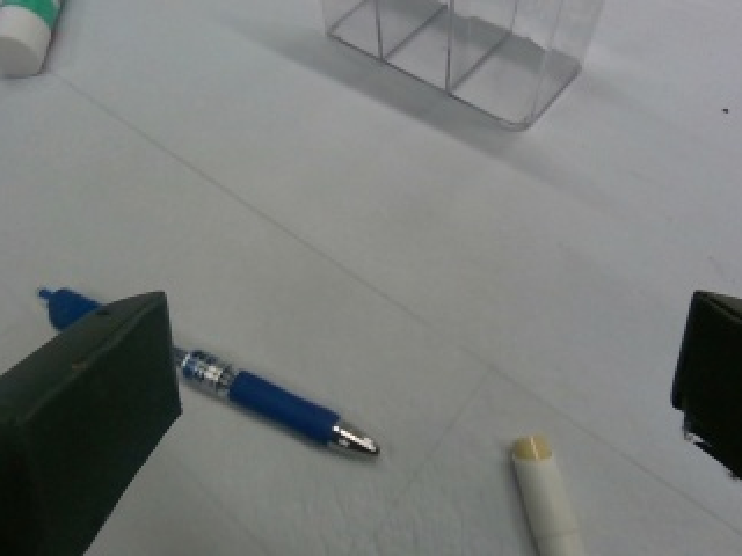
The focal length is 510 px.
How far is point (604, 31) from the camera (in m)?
0.262
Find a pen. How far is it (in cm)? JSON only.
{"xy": [258, 401], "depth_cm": 17.2}
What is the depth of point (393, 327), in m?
0.191
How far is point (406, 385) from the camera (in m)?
0.180
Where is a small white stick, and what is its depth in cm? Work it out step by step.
Pixel: (546, 496)
Edges: (522, 504), (567, 492)
Size in the image = √((567 − 522)² + (504 − 492)²) = 47 px
Physical size ≈ 1.4 cm
Depth = focal length × physical size ÷ size in the image = 510 × 1.4 ÷ 47 = 15.2 cm
